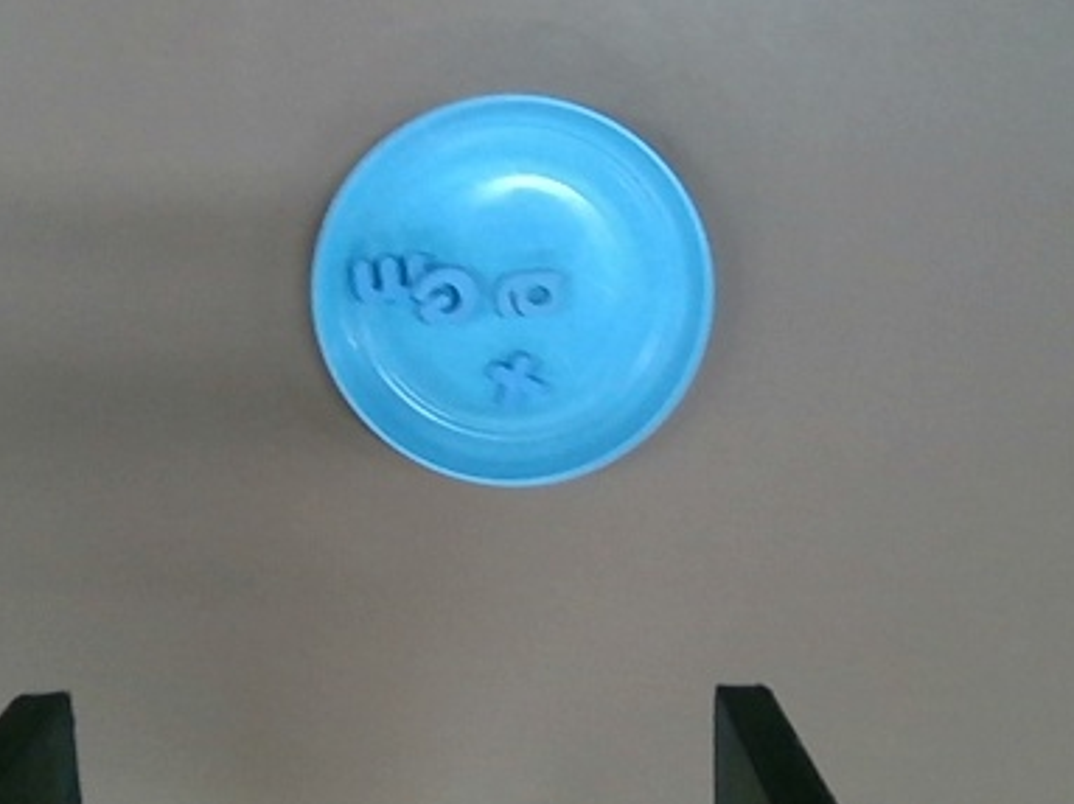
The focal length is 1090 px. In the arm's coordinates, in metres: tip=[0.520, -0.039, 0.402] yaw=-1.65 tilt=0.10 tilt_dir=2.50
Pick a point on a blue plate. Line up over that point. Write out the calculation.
Blue plate: at (601, 208)
Going straight down, the gripper lands at: (478, 272)
Offset right in the picture ≈ 0.063 m
Offset up in the picture ≈ 0.032 m
Picture right, in the arm's axes = (cos(yaw), sin(yaw)) = (cos(-1.65), sin(-1.65)) = (-0.079, -0.997)
Picture up, in the arm's axes = (-sin(yaw), cos(yaw)) = (0.997, -0.079)
Move = offset right · picture right + offset up · picture up = 0.063 · (-0.079, -0.997) + 0.032 · (0.997, -0.079) = (0.027, -0.065) m
Goal = tip + move = (0.520, -0.039) + (0.027, -0.065) = (0.547, -0.104) m
Distance to move = √(0.027² + (-0.065)²) = 0.070 m
Lined up before the move (within 0.02 m)? 0.070 ≥ 0.02, so no
